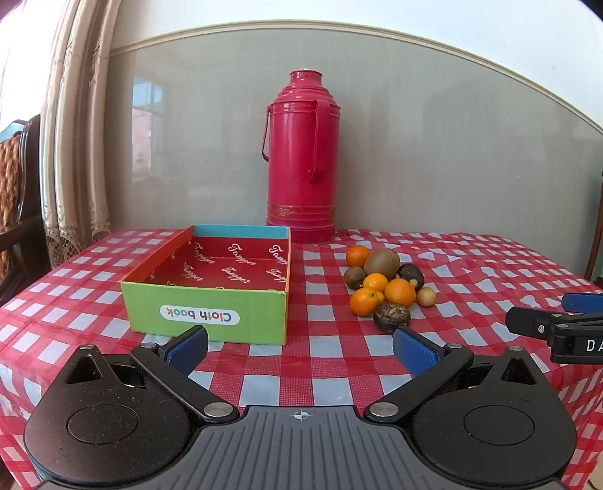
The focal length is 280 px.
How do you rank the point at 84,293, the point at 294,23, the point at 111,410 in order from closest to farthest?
the point at 111,410
the point at 84,293
the point at 294,23

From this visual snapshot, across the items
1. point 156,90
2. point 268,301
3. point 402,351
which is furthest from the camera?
point 156,90

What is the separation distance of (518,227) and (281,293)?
0.872 meters

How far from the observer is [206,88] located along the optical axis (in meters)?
0.572

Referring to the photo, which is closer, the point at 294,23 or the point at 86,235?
the point at 294,23

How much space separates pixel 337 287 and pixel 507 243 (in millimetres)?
594

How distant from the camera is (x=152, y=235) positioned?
574 millimetres

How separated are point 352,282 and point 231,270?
0.583ft

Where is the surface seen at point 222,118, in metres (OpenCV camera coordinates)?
(-0.192, -0.345, 0.601)

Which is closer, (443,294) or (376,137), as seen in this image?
(443,294)

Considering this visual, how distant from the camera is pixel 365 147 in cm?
63.4

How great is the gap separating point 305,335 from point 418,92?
66.4cm

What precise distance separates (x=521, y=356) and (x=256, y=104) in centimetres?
68.6

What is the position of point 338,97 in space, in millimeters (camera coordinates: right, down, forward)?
(90, -394, 591)

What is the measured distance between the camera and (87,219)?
582mm

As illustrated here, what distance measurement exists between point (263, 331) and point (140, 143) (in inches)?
25.56

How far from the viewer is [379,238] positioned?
0.616 meters

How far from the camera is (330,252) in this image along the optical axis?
20.11 inches

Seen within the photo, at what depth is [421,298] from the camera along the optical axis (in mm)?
325

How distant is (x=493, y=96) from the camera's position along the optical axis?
573mm

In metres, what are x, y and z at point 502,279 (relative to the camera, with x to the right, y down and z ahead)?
(0.362, 0.034, 0.410)

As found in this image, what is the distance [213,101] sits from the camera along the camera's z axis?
58.5cm
